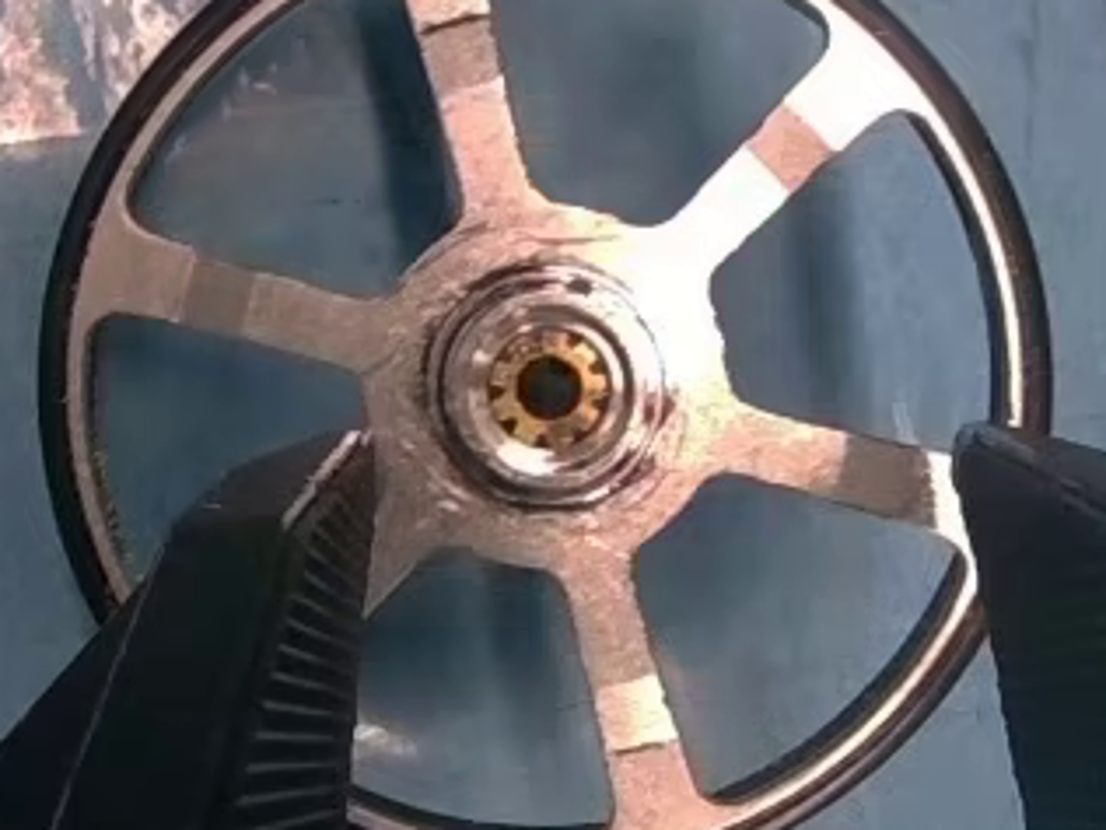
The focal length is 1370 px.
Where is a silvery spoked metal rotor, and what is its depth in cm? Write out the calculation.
Pixel: (554, 407)
Edges: (187, 31), (930, 707)
Apparent size = sqrt((930 - 187)**2 + (707 - 31)**2) = 1005 px
True size ~ 8.7 cm
Distance = focal length * true size / apparent size = 1370 * 8.7 / 1005 = 11.9 cm
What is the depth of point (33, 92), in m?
0.123
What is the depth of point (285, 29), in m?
0.131
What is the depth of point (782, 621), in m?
0.150
